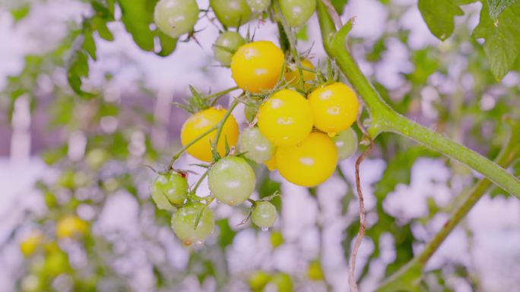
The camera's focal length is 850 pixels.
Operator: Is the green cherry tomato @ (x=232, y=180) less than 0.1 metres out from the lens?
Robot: no
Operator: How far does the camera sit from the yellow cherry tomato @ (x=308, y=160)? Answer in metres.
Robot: approximately 0.373 metres
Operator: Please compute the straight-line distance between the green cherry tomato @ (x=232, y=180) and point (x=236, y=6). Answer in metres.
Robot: approximately 0.093 metres
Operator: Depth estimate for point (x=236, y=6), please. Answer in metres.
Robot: approximately 0.400 metres
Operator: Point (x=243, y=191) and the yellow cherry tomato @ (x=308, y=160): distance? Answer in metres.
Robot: approximately 0.036 metres
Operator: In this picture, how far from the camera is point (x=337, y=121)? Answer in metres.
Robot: approximately 0.362 metres
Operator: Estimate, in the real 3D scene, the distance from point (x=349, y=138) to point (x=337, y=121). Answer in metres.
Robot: approximately 0.035 metres
